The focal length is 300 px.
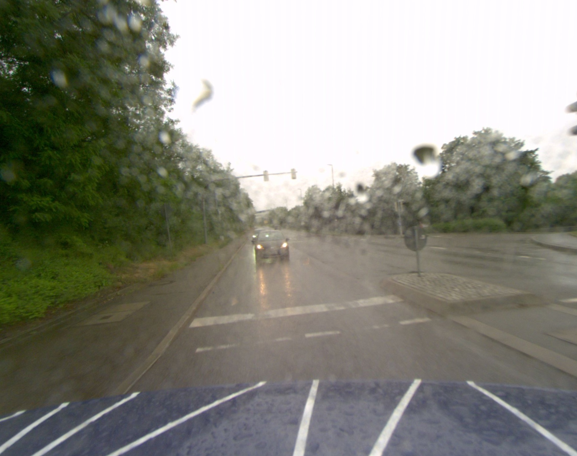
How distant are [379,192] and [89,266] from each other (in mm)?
40277

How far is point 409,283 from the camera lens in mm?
6932

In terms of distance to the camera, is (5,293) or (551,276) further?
(551,276)

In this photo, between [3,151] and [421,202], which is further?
[421,202]

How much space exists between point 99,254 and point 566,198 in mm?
49517

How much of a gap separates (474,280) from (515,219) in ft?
103

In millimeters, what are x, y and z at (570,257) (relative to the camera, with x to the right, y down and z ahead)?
(10550, 1098, 10224)

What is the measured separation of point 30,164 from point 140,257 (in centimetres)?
493

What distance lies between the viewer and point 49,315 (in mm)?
6563

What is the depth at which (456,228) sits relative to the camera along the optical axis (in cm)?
3336

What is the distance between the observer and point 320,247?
857 inches

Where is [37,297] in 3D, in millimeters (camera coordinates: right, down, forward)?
(-4890, 1361, 6467)

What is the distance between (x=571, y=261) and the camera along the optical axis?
30.4ft

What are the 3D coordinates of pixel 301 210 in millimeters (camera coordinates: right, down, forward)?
(3938, -4505, 78812)

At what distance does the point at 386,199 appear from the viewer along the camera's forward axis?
4234 centimetres

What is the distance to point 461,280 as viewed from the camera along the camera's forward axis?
7552mm

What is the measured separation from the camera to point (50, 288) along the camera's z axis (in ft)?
24.1

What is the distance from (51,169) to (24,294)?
4.81 m

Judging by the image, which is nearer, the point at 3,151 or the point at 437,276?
the point at 437,276

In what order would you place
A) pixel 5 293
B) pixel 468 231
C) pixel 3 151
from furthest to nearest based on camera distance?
pixel 468 231 → pixel 3 151 → pixel 5 293

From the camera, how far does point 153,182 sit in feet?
64.7

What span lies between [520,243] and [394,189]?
32.0 m

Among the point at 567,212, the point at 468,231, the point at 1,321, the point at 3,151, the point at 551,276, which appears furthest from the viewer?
the point at 567,212
